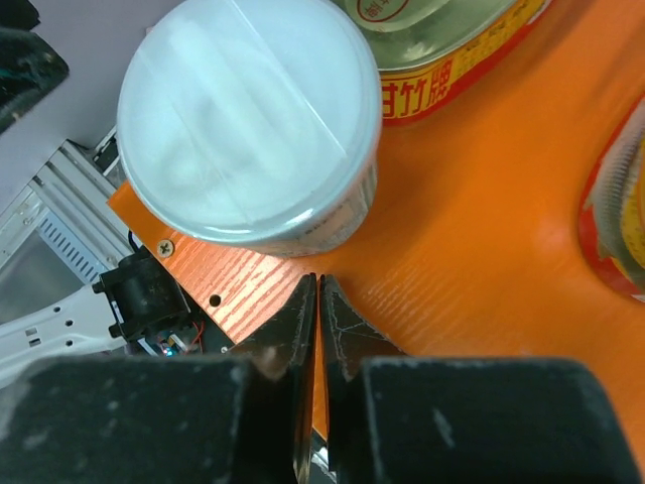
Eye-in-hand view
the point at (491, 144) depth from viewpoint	15.2 centimeters
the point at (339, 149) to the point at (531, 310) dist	10.1 centimeters
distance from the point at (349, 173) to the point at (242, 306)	9.1 centimeters
